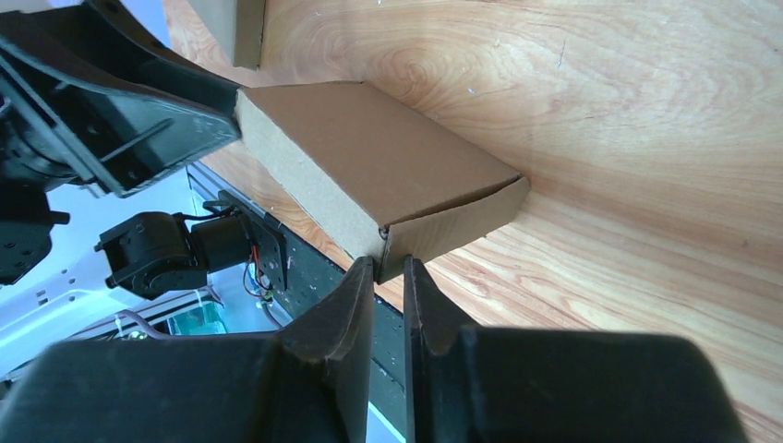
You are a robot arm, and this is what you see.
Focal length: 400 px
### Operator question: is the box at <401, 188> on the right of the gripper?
Yes.

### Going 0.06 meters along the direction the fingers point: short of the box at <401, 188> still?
No.

